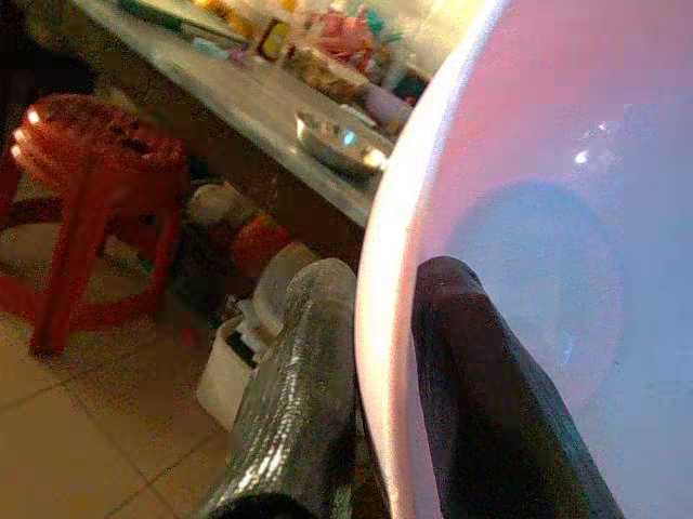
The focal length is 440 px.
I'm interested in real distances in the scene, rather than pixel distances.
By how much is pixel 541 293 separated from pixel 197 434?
0.995 metres

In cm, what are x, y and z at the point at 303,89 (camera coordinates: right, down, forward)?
(-8.3, -32.8, 87.0)

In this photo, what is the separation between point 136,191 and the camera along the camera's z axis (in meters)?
0.828

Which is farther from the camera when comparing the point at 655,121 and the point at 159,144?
the point at 159,144

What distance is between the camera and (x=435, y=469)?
6.7 centimetres

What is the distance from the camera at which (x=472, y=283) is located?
0.079 metres

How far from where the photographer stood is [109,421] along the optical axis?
89.3cm

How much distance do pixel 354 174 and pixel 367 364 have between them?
47.5cm

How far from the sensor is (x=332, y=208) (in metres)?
0.481

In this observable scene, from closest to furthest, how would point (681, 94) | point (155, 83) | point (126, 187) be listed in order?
point (681, 94), point (155, 83), point (126, 187)

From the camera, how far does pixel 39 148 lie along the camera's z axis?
793mm

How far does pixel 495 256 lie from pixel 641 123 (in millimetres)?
58

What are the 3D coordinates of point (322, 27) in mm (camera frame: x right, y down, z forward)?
(-52, -504, 972)

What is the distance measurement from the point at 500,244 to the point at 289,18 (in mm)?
972

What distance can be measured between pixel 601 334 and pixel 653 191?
47 mm

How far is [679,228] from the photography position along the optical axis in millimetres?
133

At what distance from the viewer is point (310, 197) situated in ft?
1.615

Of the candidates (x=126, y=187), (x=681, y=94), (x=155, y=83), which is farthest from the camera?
(x=126, y=187)

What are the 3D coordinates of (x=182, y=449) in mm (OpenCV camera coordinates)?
(-343, 411, 919)

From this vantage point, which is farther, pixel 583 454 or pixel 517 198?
pixel 517 198

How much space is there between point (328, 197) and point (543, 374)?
430 millimetres

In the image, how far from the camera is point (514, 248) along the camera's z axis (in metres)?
0.125

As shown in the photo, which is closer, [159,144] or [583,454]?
[583,454]
